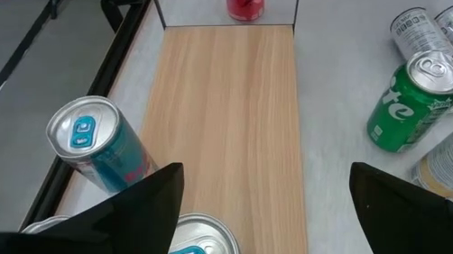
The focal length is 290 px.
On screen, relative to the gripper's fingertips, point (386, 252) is lower.
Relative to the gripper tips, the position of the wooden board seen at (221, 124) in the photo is higher.
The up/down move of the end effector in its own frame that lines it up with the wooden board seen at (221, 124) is 69mm down.
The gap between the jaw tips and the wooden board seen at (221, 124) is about 253mm.
